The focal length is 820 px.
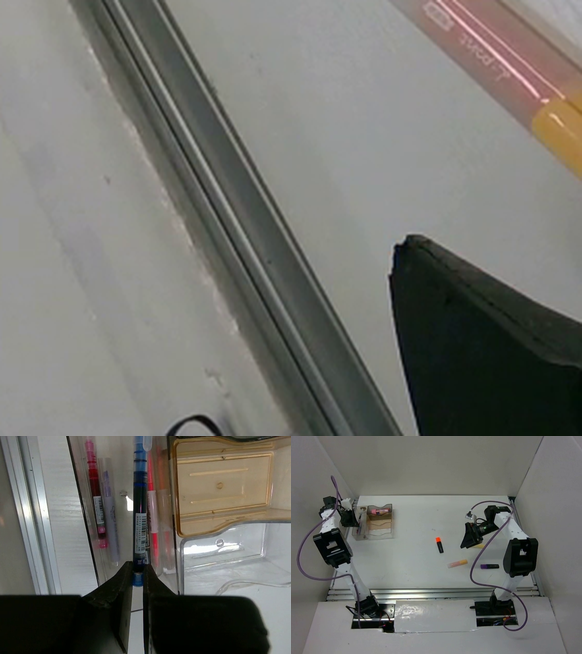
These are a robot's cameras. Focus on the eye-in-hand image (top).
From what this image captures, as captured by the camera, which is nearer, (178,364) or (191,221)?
(191,221)

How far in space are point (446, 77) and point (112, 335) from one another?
0.305m

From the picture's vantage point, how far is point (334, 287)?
0.362 meters

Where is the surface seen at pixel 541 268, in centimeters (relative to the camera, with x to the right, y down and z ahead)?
(8.3, 1.6, 28.8)

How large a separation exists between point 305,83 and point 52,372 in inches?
14.54

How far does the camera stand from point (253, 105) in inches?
14.45

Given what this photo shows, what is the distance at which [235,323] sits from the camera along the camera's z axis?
414 millimetres

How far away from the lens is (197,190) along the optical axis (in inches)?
16.59

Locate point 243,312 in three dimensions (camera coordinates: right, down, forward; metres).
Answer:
(-0.025, 0.047, 0.416)

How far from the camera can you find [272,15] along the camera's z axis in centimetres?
34.3

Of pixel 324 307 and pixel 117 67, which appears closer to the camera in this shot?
pixel 324 307

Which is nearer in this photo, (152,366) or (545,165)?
(545,165)

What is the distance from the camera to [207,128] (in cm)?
40.1

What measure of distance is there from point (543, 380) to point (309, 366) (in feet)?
1.014

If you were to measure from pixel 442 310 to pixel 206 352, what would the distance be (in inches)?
12.81

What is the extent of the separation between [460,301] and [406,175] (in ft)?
0.671

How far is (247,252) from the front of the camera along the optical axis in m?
0.407

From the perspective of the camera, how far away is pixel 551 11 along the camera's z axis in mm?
258

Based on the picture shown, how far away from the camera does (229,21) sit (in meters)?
0.364

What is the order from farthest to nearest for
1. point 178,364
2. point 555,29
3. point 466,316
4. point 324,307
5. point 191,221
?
point 178,364, point 191,221, point 324,307, point 555,29, point 466,316

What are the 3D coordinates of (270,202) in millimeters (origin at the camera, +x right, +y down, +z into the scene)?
(-10, -8, 380)

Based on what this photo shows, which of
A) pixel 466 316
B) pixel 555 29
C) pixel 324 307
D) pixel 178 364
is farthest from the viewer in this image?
pixel 178 364
